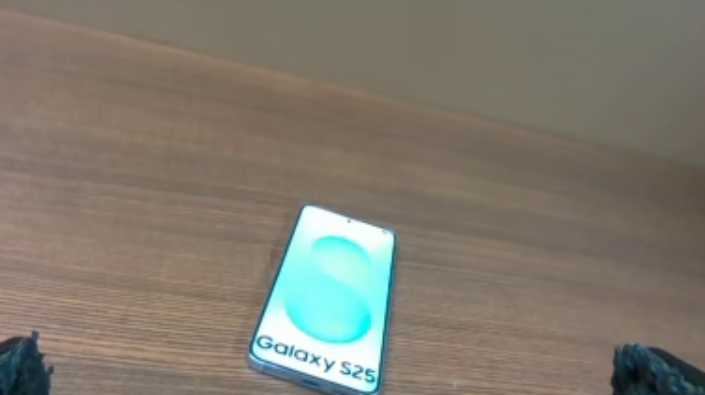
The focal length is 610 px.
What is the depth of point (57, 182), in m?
0.37
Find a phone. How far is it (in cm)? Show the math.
Position in the image: (317, 341)
Edge pixels: (275, 285), (387, 321)
Apparent span = sqrt((387 - 275)^2 + (321 - 285)^2) = 118 px
Actual span ≈ 6.8 cm
Depth = focal length * actual span / apparent span = 610 * 6.8 / 118 = 35.2 cm
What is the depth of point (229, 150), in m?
0.46
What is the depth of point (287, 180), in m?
0.45
